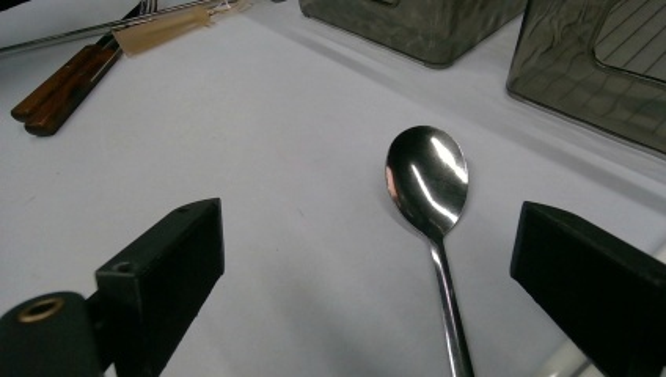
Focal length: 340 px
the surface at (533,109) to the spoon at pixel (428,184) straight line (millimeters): 84
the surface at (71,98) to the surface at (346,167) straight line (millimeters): 216
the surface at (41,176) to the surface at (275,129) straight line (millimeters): 146
